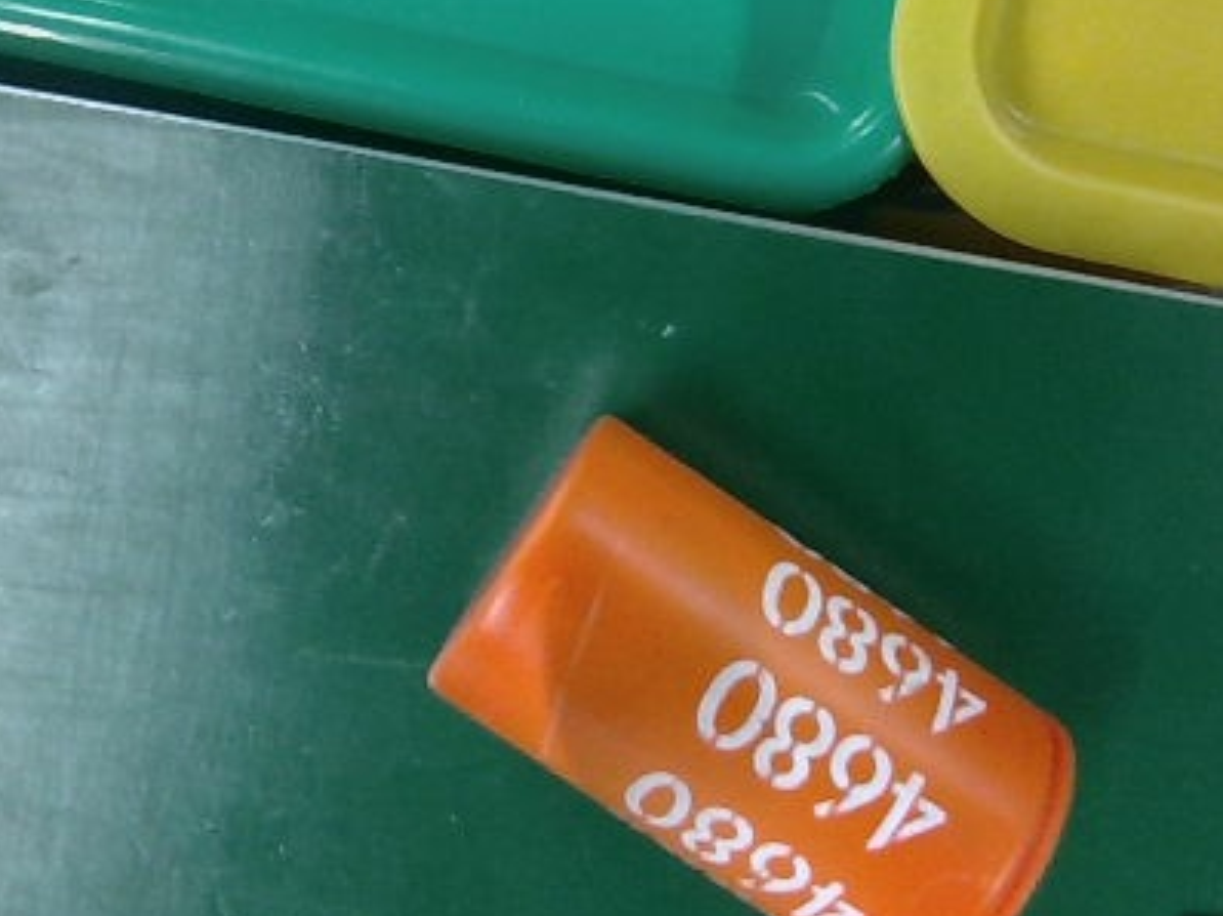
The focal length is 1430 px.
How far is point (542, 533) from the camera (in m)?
0.19
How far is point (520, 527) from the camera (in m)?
0.22
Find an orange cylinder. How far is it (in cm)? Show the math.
Position in the image: (668, 650)
Opposite edges: (514, 547), (1028, 896)
Size in pixels = √((1028 - 514)² + (896 - 547)²) = 621 px
Actual size ≈ 8.3 cm
Depth = focal length · actual size / size in pixels = 1430 · 8.3 / 621 = 19.1 cm
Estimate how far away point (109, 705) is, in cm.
22.3
